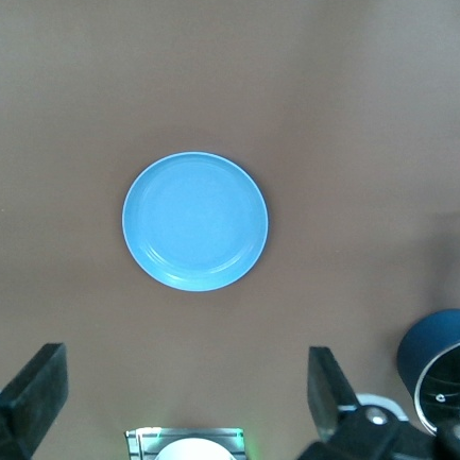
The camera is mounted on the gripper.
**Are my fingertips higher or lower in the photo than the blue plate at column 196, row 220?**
lower

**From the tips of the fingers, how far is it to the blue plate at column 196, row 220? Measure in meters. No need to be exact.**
0.42 m

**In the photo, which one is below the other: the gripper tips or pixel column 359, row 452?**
pixel column 359, row 452

